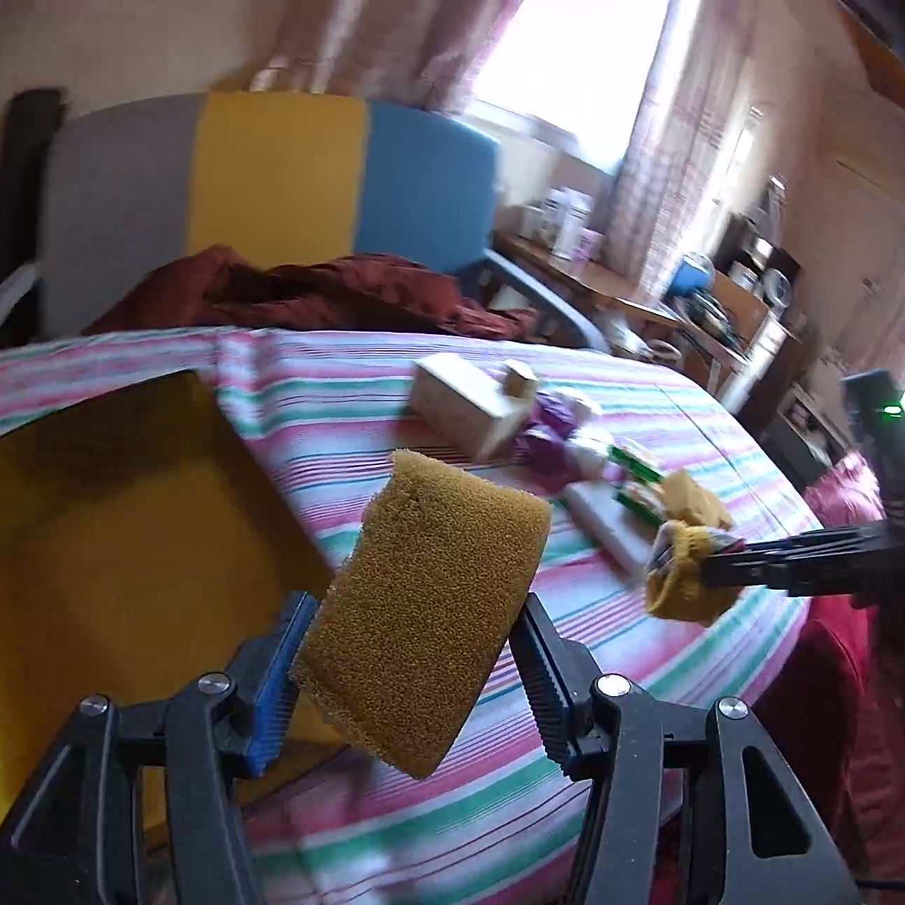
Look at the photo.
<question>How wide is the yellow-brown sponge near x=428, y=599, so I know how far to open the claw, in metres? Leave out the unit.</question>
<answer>0.045</answer>
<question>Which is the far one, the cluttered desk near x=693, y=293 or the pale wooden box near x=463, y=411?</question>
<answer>cluttered desk</answer>
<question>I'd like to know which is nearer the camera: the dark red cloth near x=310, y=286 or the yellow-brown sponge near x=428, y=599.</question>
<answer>yellow-brown sponge</answer>
